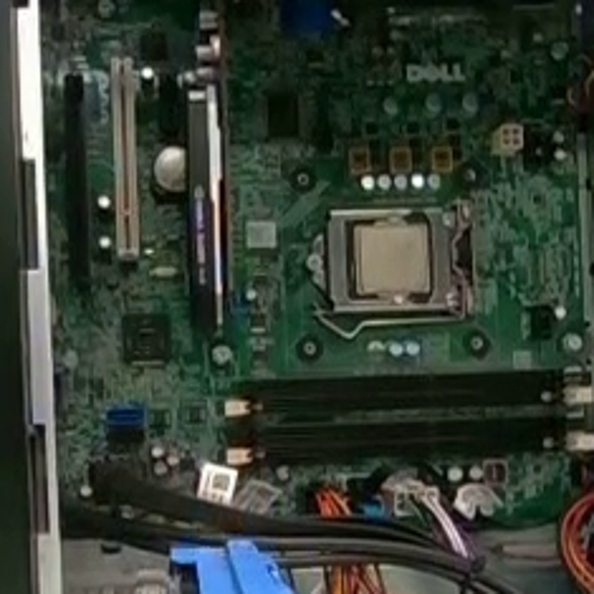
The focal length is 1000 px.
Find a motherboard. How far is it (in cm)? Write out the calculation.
Pixel: (317, 221)
Edges: (314, 18), (314, 484)
Apparent size = 484 − 18 = 466 px
True size ≈ 20.3 cm
Depth = focal length × true size ÷ apparent size = 1000 × 20.3 ÷ 466 = 43.6 cm
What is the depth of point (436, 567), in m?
0.38
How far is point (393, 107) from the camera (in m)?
0.44
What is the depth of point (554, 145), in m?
0.44
